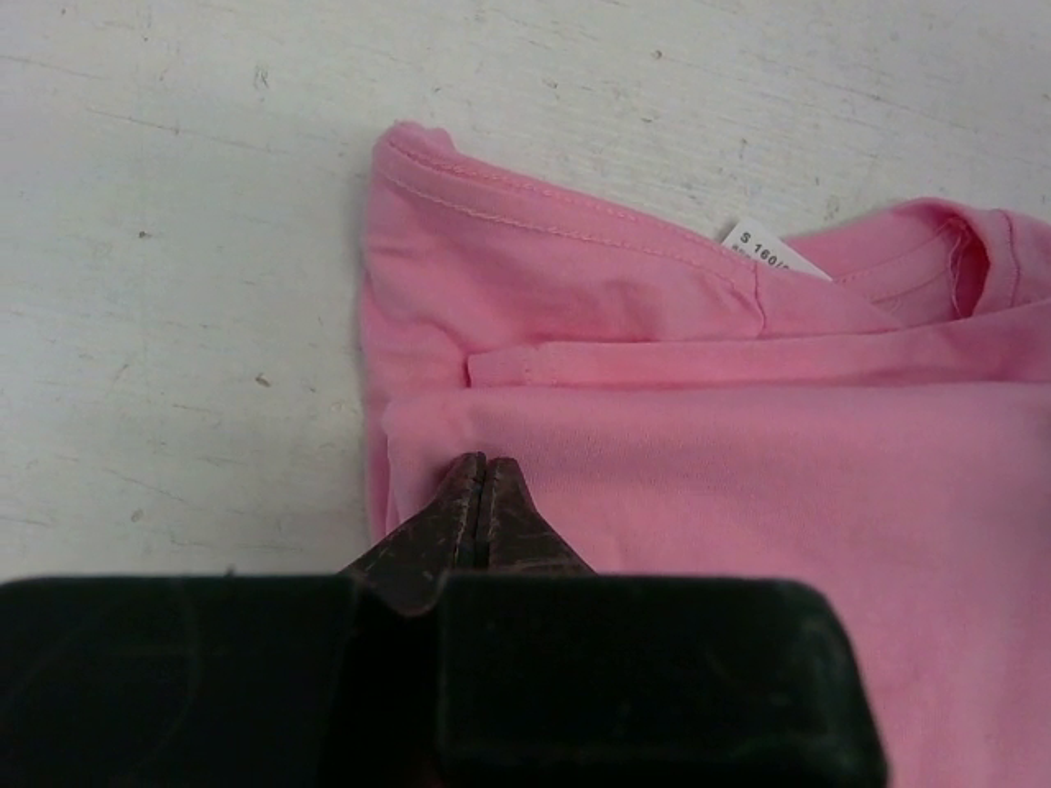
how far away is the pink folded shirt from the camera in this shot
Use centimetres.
15.9
